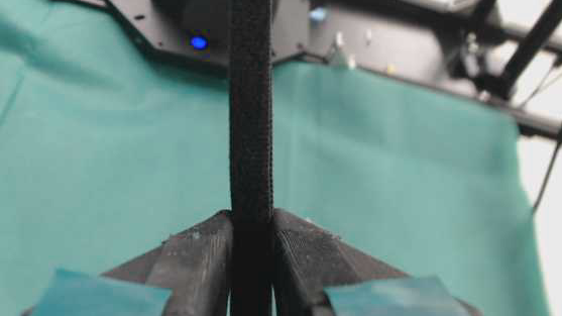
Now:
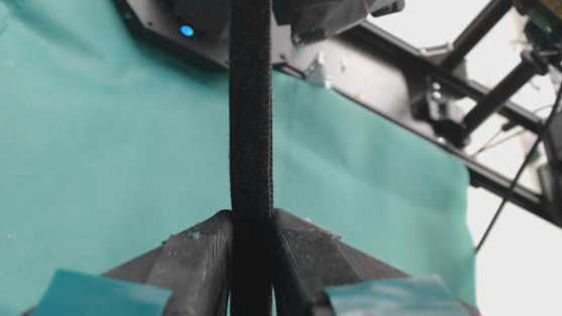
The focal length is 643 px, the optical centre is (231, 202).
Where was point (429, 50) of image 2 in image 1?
[457, 2]
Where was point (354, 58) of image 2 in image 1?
[378, 28]
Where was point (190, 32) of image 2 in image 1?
[202, 44]
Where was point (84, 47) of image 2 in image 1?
[100, 82]
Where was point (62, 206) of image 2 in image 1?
[99, 245]
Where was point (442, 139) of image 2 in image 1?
[485, 94]
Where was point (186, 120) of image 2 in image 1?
[210, 133]
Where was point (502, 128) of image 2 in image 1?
[554, 65]
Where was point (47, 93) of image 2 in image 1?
[71, 135]
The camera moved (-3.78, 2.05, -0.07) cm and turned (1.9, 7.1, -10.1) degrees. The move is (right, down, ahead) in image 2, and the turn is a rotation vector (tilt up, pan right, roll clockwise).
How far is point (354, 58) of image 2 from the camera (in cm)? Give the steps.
Match in image 1: (378, 28)
Lens distortion: small
With the camera's turn undone = (378, 28) rotated by (-1.9, -7.1, 10.1) degrees = (321, 75)
Disparity in x = 321 - 354 = -33 px
Pixels from centre = 321 - 231 = 90 px
Depth = (focal length * move right - pixels from centre * move ahead) / disparity = (643 * (-3.78) - 90 * (-0.07)) / (-33) = (-2430.54 - (-6.3)) / (-33) = -2424.24 / (-33) = 73.5 cm
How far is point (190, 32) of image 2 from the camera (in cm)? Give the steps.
Match in image 1: (202, 44)
Lens distortion: small
With the camera's turn undone = (202, 44) rotated by (-1.9, -7.1, 10.1) degrees = (149, 55)
Disparity in x = 149 - 190 = -41 px
Pixels from centre = 149 - 231 = -82 px
Depth = (focal length * move right - pixels from centre * move ahead) / disparity = (643 * (-3.78) - (-82) * (-0.07)) / (-41) = (-2430.54 - 5.74) / (-41) = -2436.28 / (-41) = 59.4 cm
